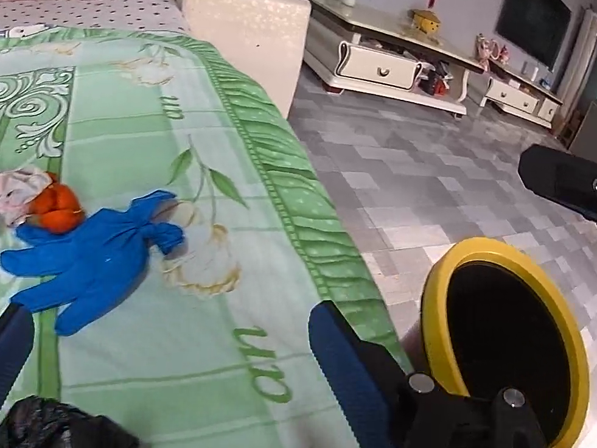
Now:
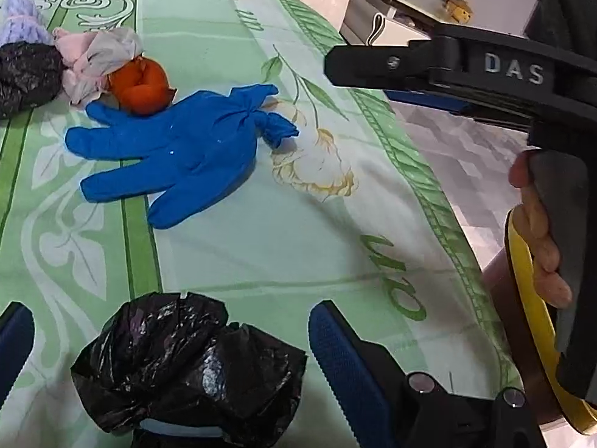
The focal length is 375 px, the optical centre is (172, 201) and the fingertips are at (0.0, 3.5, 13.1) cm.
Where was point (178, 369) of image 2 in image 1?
[45, 445]
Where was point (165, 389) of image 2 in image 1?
out of view
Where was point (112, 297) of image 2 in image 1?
[26, 390]
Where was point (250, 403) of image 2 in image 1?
out of view
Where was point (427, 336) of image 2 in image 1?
[289, 416]
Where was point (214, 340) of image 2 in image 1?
[68, 428]
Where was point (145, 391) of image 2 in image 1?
out of view
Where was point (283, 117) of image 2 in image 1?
[173, 225]
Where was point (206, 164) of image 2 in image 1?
[99, 280]
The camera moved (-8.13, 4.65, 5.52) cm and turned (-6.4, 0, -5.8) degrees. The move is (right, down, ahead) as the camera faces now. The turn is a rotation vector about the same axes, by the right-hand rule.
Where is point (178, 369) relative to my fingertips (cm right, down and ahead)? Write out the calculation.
In image 1: (45, 445)
Lens distortion: too large to triangulate
Depth by eye: about 11.6 cm
Right of the camera: about 0.2 cm
Down from the camera: about 5.6 cm
Offset = (right, down, depth) - fingertips = (0.2, 5.6, 11.6) - (0.0, 3.5, 13.1) = (0.2, 2.1, -1.5) cm
If I closed now, would that point be between the fingertips? maybe
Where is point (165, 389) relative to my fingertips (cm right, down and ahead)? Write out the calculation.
In image 1: out of view, so can't triangulate
Depth by eye: about 11.5 cm
Right of the camera: about -0.2 cm
Down from the camera: about 6.3 cm
Offset = (right, down, depth) - fingertips = (-0.2, 6.3, 11.5) - (0.0, 3.5, 13.1) = (-0.2, 2.8, -1.6) cm
If I closed now, would that point be between the fingertips? no
